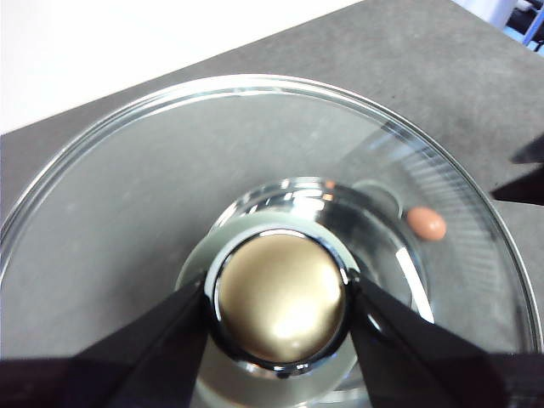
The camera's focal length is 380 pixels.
* **pixel column 128, row 74 farther than pixel column 308, row 241 by:** 59.5 centimeters.
* **pixel column 2, row 309 to pixel column 128, row 74 dist:** 43.8 centimeters.
* **pixel column 2, row 309 or pixel column 329, row 130 nearer camera:** Pixel column 2, row 309.
* **estimated depth of pixel column 66, row 281:** 51.2 centimeters.
* **distance from camera to pixel column 137, row 90:** 72.9 centimeters.
* **Euclidean pixel column 329, row 130–pixel column 137, row 90:** 36.8 centimeters.
* **camera depth of pixel column 304, row 277:** 10.7 centimeters.
